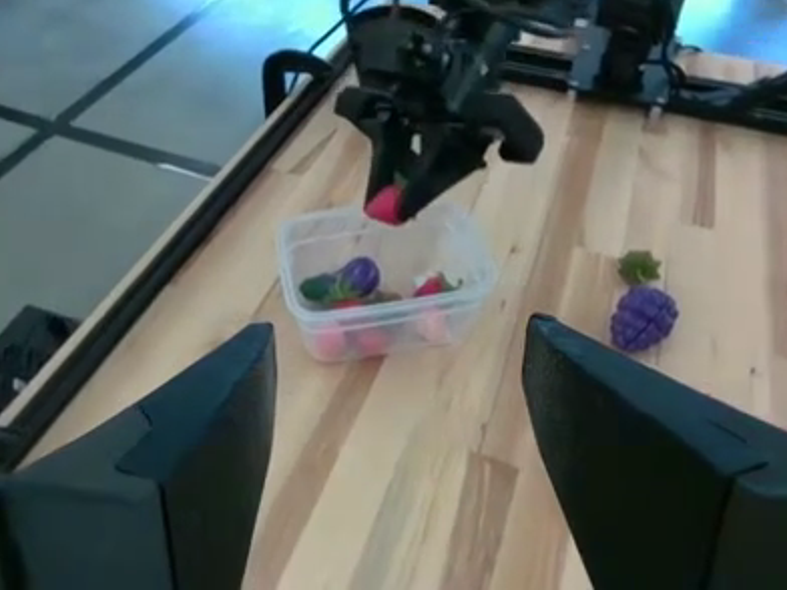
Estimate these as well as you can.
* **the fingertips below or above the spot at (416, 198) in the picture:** below
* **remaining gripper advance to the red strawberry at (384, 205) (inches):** 16
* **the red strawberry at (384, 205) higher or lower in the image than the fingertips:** higher
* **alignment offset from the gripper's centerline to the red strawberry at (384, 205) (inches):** 1 to the right; 4 down
